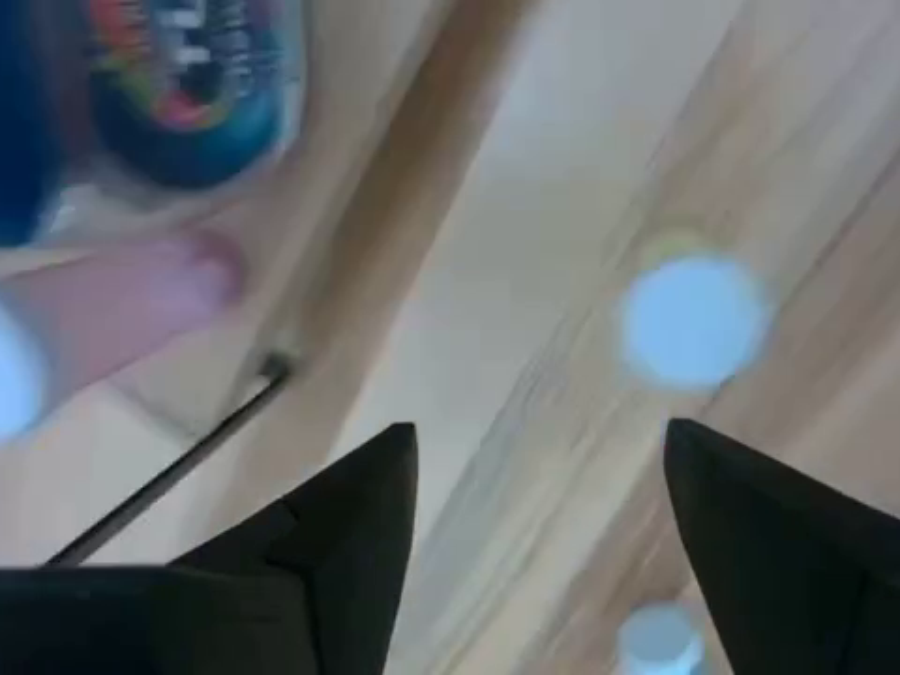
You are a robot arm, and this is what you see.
The lateral move that lines the hand up with the blue bottle located at [179, 85] is 5.5 centimeters left.
In the tool frame, the up-or-down offset from the tool line to the blue bottle located at [179, 85] is 6.1 centimeters up.
